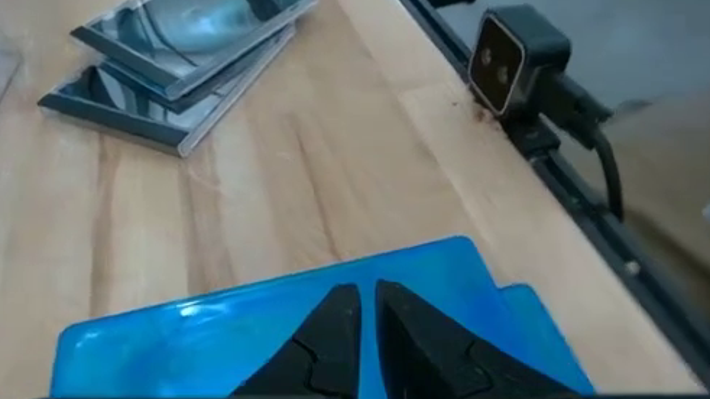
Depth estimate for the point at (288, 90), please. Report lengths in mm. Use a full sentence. The depth of the point at (288, 90) is 304 mm.
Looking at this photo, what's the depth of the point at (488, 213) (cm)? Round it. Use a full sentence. The z-distance from the camera to the point at (488, 213) is 23 cm.
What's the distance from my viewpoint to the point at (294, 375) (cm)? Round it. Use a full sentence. The point at (294, 375) lies at roughly 6 cm from the camera.
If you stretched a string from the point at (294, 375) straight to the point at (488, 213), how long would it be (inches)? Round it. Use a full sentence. Measured point to point, the point at (294, 375) and the point at (488, 213) are 7 in apart.
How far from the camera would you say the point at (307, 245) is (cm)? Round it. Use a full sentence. The z-distance from the camera to the point at (307, 245) is 23 cm.
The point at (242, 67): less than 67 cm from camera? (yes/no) yes
